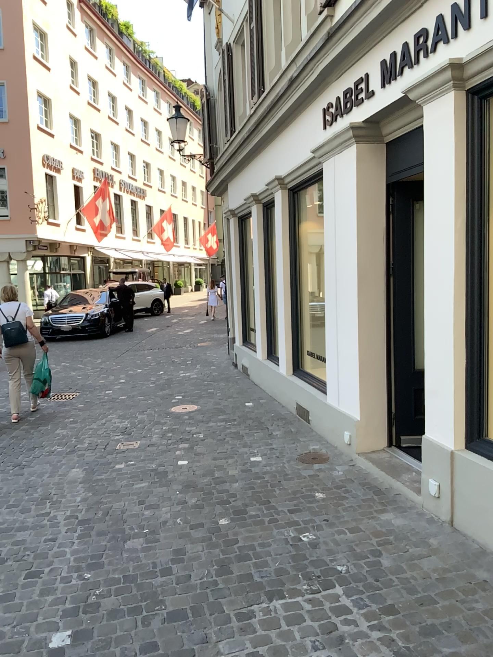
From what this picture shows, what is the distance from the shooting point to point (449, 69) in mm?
3051

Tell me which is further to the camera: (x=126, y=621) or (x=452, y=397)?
(x=452, y=397)

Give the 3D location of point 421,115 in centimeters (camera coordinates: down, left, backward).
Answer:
(-133, -110, -345)

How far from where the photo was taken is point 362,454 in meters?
4.47

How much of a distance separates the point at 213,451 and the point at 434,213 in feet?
9.18

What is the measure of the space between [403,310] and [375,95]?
1.68m

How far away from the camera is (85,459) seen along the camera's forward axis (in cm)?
492

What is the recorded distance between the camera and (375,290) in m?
4.39

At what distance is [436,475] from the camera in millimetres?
3396

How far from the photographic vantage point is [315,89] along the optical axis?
16.0ft

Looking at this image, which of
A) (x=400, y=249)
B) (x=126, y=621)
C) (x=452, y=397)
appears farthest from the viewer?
(x=400, y=249)

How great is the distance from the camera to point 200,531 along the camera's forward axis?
11.1 feet

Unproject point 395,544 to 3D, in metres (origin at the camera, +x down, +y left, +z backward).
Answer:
(1.23, -0.83, -3.09)

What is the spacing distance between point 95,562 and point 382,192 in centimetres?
331

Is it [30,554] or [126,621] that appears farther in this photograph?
[30,554]

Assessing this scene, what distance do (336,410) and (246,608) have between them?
97.7 inches

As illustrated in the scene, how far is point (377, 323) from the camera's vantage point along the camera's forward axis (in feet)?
14.5

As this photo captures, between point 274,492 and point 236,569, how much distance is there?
1032mm

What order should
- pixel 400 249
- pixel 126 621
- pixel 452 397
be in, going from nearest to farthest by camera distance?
pixel 126 621 → pixel 452 397 → pixel 400 249

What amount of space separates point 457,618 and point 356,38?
12.2ft

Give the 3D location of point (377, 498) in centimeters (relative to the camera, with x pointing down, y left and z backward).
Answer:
(116, -88, -371)

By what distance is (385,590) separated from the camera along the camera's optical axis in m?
2.66
